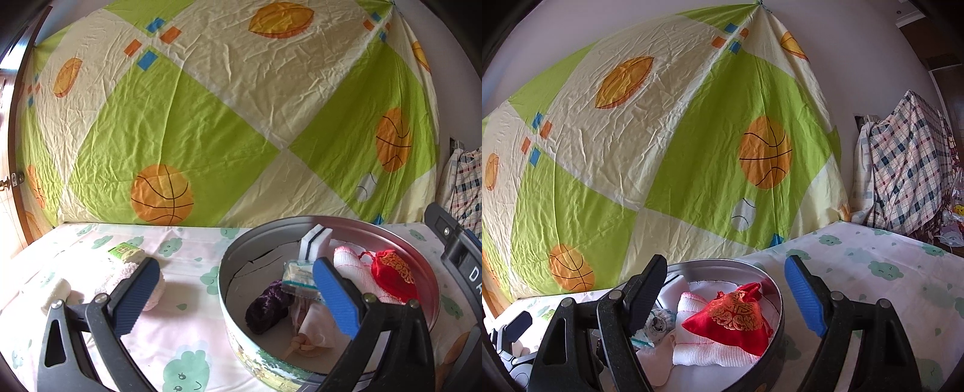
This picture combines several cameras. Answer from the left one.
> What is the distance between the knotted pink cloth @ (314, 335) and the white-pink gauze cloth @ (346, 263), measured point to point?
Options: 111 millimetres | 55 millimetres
111 millimetres
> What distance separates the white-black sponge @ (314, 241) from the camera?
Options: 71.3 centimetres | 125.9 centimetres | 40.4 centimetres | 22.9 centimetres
22.9 centimetres
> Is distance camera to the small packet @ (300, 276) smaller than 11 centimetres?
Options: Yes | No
No
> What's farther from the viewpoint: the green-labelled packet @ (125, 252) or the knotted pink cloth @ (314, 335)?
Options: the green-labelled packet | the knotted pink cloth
the green-labelled packet
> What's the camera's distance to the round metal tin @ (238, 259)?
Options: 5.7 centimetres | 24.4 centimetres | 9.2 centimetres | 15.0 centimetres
24.4 centimetres
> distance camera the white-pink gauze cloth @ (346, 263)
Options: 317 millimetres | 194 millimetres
194 millimetres
